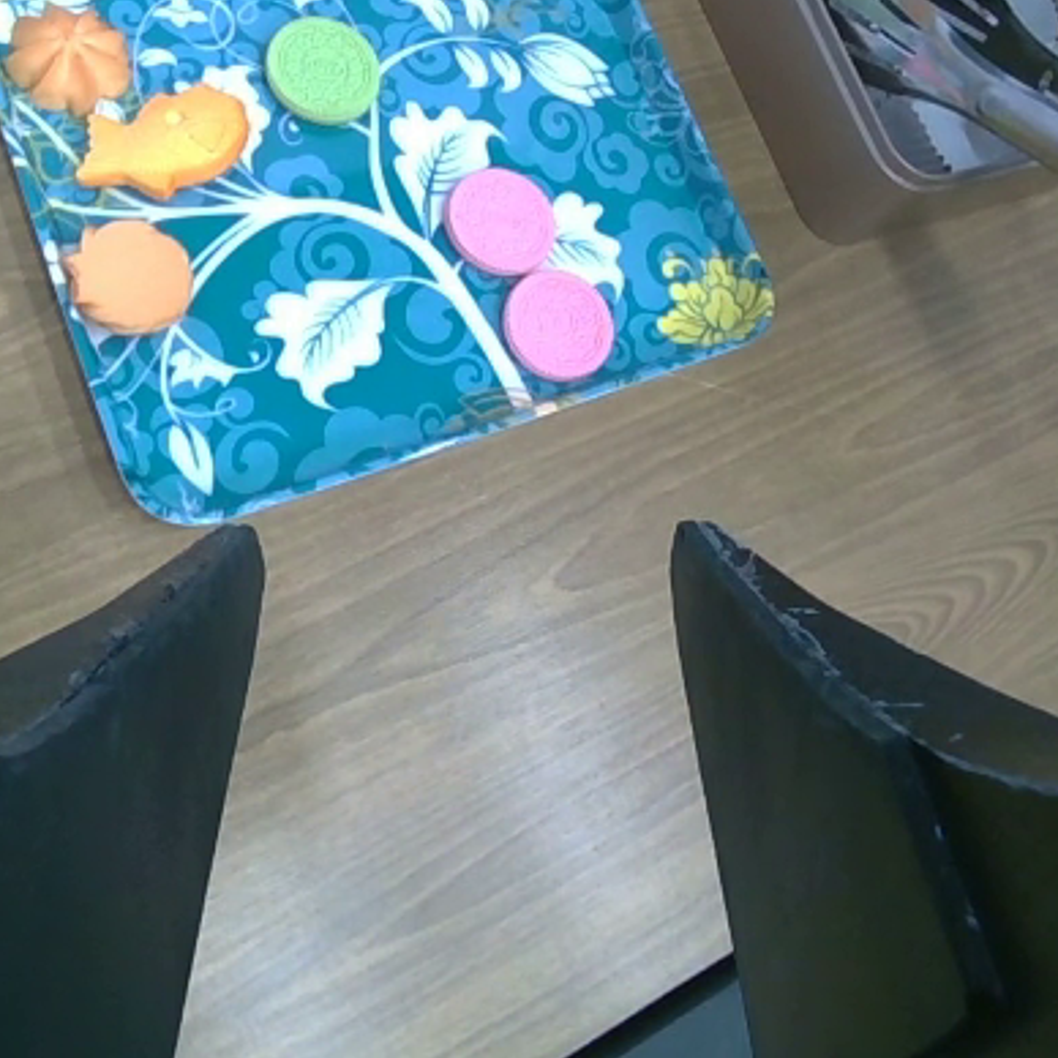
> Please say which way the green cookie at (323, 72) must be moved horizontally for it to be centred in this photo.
right
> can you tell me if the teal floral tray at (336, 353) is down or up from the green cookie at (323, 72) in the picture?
down
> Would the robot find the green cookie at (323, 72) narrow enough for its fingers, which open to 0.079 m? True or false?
true
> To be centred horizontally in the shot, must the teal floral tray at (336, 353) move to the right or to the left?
right
